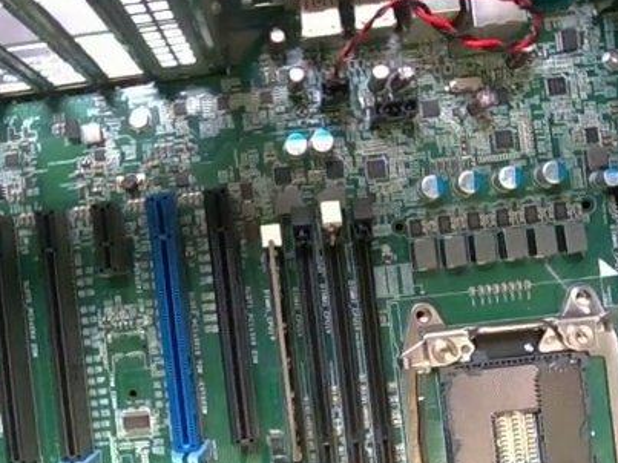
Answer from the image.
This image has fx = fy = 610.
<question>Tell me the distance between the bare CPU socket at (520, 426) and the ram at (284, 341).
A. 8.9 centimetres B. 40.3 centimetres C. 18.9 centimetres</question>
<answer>A</answer>
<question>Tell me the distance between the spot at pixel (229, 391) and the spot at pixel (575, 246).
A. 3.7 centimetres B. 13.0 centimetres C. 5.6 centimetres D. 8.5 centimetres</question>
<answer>B</answer>
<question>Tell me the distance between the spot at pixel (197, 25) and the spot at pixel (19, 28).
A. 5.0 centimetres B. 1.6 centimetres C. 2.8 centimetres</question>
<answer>A</answer>
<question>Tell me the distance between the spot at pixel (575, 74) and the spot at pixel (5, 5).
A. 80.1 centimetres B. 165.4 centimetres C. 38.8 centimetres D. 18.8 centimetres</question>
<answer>D</answer>
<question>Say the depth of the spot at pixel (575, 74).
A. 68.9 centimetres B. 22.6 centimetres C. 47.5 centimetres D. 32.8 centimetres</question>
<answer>B</answer>
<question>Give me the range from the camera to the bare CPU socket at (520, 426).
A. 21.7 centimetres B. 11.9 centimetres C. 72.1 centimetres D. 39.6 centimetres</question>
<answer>A</answer>
